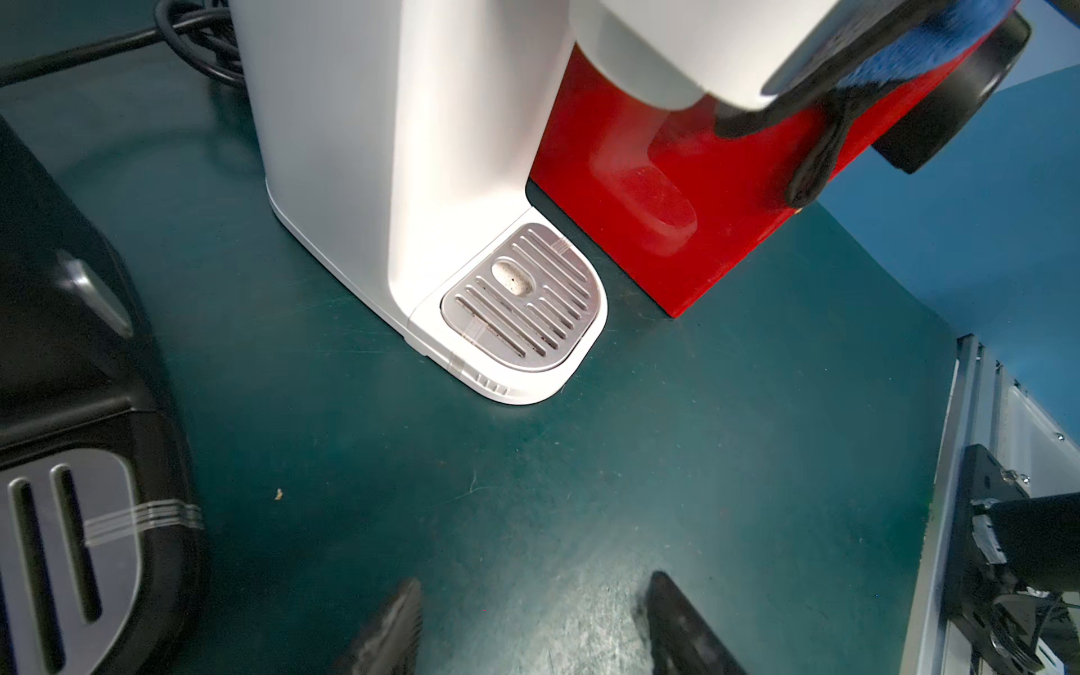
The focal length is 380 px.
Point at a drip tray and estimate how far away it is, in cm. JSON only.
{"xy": [523, 305], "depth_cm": 20.5}
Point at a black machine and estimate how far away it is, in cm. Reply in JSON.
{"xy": [103, 544], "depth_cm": 11.6}
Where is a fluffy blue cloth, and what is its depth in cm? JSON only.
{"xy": [924, 59], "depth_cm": 13.0}
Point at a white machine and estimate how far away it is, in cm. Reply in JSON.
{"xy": [403, 94], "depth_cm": 11.4}
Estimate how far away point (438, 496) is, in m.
0.170
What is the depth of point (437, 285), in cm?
18.9
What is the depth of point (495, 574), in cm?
16.5
